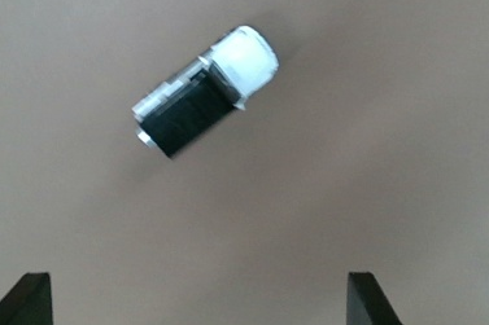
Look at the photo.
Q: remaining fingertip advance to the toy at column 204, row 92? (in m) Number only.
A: 0.239
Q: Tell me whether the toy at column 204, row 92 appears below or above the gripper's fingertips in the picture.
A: above
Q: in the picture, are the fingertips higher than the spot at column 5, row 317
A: yes
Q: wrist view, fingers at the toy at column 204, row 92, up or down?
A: up
